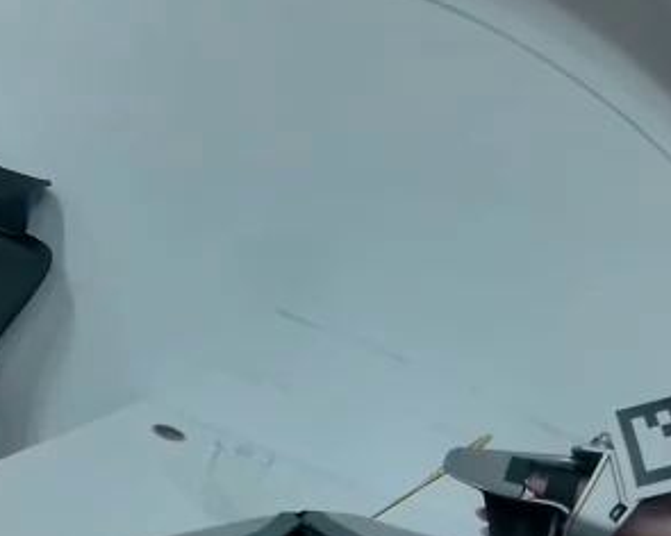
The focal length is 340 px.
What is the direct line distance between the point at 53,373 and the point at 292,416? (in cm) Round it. Somewhere around 61 cm.
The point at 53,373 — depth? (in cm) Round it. The camera is 66 cm from the point at 53,373.
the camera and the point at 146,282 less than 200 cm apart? yes
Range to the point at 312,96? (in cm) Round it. About 88 cm from the camera.
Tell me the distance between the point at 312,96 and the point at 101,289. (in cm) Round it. Estimated: 72 cm.
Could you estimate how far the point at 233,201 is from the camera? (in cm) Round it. About 80 cm from the camera.
